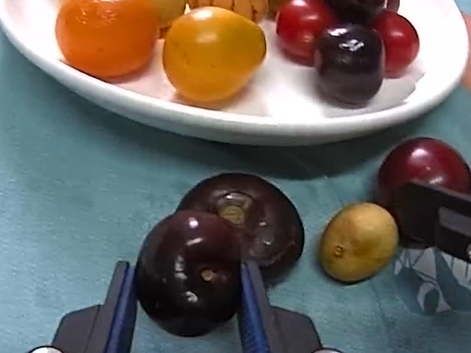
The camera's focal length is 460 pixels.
### If this photo were mirrored horizontally, which would appear on the left, the small yellow fruit @ (357, 241) or the dark plum?
The small yellow fruit

### If x runs from the photo's left edge rightward, is the small yellow fruit @ (357, 241)'s x minus the dark plum's x negative?
No

